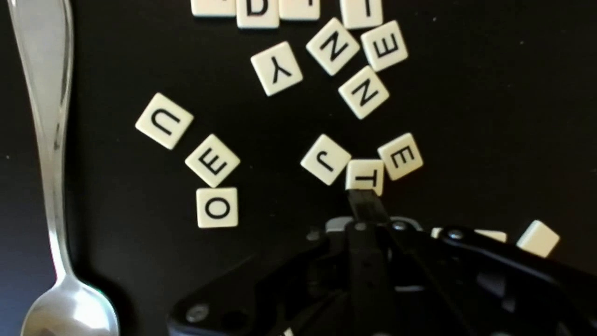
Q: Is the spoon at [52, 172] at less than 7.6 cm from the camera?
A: No.
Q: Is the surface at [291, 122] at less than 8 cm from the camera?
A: No.
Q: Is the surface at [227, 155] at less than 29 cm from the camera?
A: Yes.
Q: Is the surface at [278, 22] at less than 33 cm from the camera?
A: Yes.
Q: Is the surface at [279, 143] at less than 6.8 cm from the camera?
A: No.
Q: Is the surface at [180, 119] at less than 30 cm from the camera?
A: Yes.
